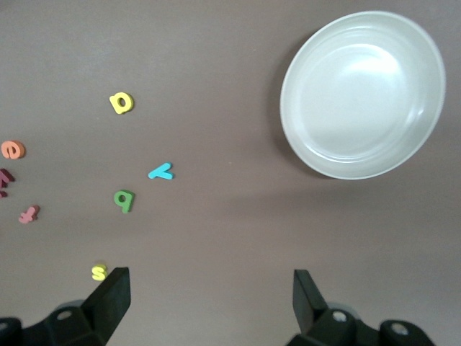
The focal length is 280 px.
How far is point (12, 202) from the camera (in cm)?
40.8
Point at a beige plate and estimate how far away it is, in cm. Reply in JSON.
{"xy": [361, 94], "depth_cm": 35.3}
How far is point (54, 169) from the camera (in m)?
0.392
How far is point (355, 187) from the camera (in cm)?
39.3
